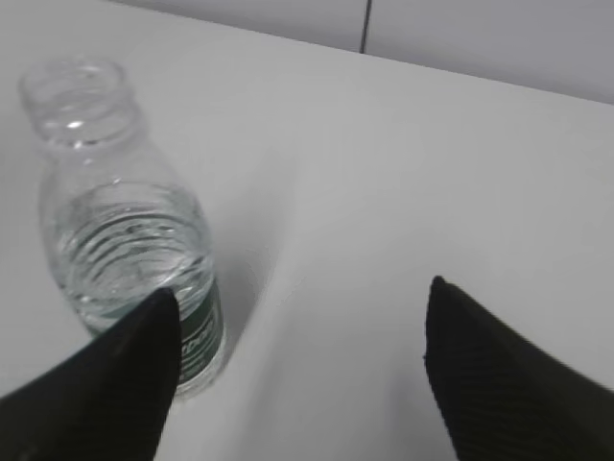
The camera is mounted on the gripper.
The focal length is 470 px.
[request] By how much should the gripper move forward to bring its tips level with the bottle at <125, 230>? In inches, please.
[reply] 1.8 inches
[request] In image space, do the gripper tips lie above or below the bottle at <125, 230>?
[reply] below
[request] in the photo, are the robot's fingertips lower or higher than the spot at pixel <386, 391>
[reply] higher
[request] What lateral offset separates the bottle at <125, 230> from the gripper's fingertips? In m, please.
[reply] left: 0.060 meters
